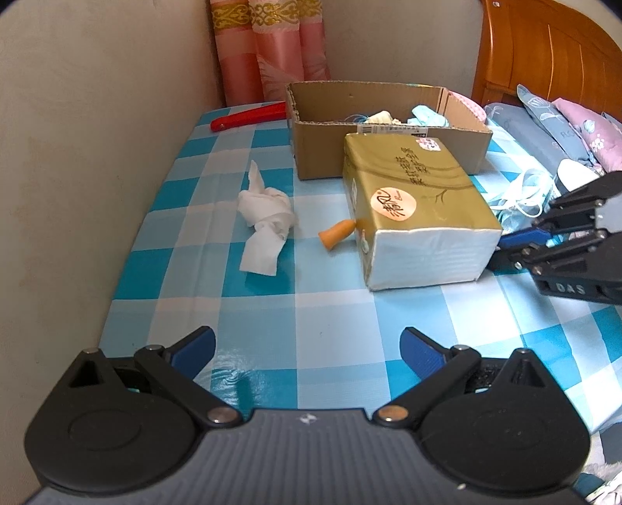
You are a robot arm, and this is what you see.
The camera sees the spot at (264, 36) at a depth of 42cm.
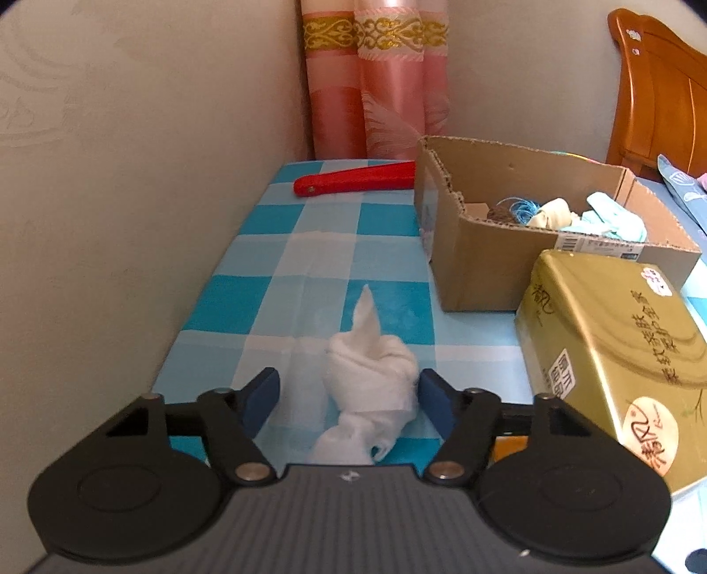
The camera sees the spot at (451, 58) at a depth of 77cm.
